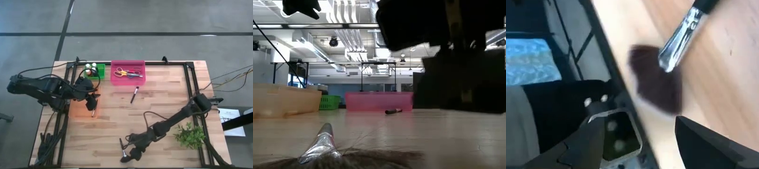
In the gripper frame, how far must I translate up or down so I'm aligned with the fan brush at (673, 55) (centimeters)?
Answer: 3.4 cm up.
Relative to my fingertips, how far to the side is the fan brush at (673, 55) (centimeters)?
Answer: 2.4 cm to the right.
Along the gripper's pointing direction, how far is the fingertip plane from the fan brush at (673, 55) (centimeters)?
Answer: 4.0 cm.
